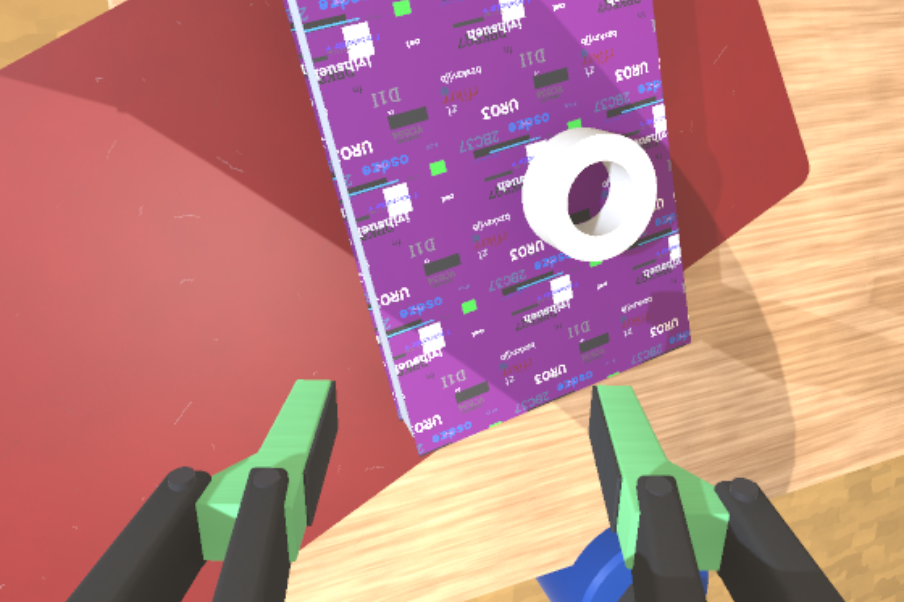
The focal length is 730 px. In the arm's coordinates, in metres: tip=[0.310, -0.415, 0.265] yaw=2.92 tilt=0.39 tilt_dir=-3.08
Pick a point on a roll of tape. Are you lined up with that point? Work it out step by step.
Roll of tape: pixel (617, 209)
Where the gripper would land: (325, 221)
Error right in the image ≈ 0.119 m
Error up in the image ≈ 0.006 m
Image right, in the arm's axes = (cos(yaw), sin(yaw)) = (cos(2.92), sin(2.92)) = (-0.976, 0.220)
Image up, in the arm's axes = (-sin(yaw), cos(yaw)) = (-0.220, -0.976)
Move = error right × image right + error up × image up = 0.119 × (-0.976, 0.220) + 0.006 × (-0.220, -0.976) = (-0.117, 0.020) m
Goal = tip + move = (0.310, -0.415) + (-0.117, 0.020) = (0.193, -0.395) m
Length of the move = √((-0.117)² + 0.020²) = 0.119 m
Lined up (within 0.02 m)? 0.119 ≥ 0.02, so no
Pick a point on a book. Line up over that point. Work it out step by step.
Book: pixel (460, 137)
Where the gripper would land: (325, 221)
Error right in the image ≈ 0.050 m
Error up in the image ≈ 0.039 m
Image right, in the arm's axes = (cos(yaw), sin(yaw)) = (cos(2.92), sin(2.92)) = (-0.976, 0.220)
Image up, in the arm's axes = (-sin(yaw), cos(yaw)) = (-0.220, -0.976)
Move = error right × image right + error up × image up = 0.050 × (-0.976, 0.220) + 0.039 × (-0.220, -0.976) = (-0.057, -0.027) m
Goal = tip + move = (0.310, -0.415) + (-0.057, -0.027) = (0.253, -0.442) m
Length of the move = √((-0.057)² + (-0.027)²) = 0.063 m
Already lined up (within 0.02 m)? 0.063 ≥ 0.02, so no
